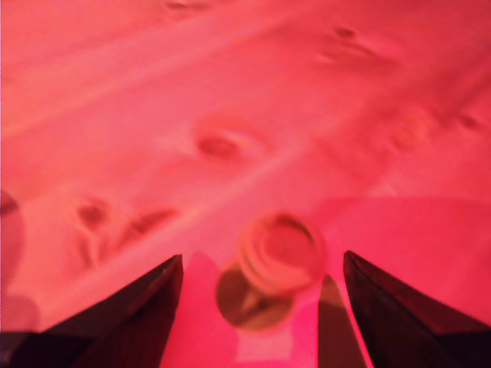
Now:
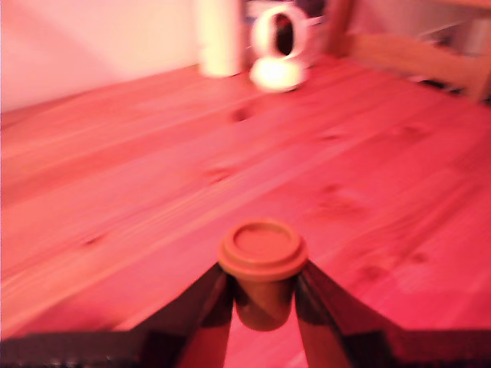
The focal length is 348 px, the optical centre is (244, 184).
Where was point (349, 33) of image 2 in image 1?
out of view
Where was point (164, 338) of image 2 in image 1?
on the gripper
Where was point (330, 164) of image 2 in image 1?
[324, 10]
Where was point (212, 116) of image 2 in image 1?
out of view
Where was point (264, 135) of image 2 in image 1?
out of view
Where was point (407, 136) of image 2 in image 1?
out of view
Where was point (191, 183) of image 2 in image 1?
[118, 27]
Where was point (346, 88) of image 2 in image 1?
out of view
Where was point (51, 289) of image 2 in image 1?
out of view
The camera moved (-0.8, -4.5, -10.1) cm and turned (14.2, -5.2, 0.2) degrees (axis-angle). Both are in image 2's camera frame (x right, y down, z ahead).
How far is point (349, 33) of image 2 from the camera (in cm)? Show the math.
Match in image 1: out of view, so can't triangulate
Estimated depth ~ 73.5 cm
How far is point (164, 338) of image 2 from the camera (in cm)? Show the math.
Match in image 1: it moves with the camera, so can't triangulate
Estimated depth ~ 6.4 cm
